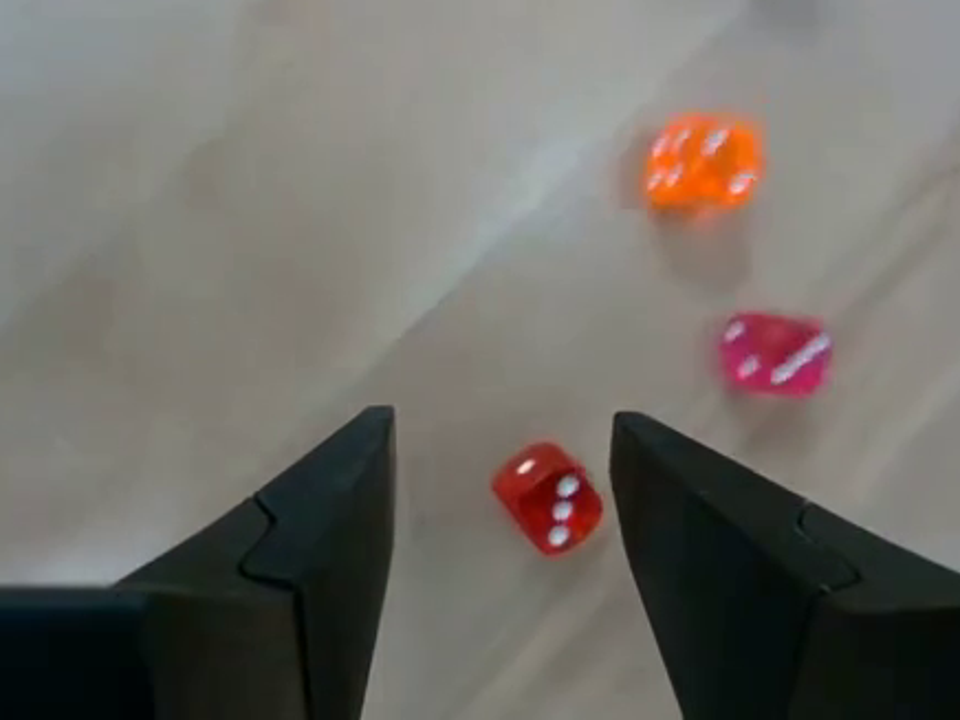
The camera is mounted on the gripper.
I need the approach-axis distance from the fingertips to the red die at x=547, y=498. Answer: 0.008 metres ahead.
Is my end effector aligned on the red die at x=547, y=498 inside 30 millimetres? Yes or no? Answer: yes
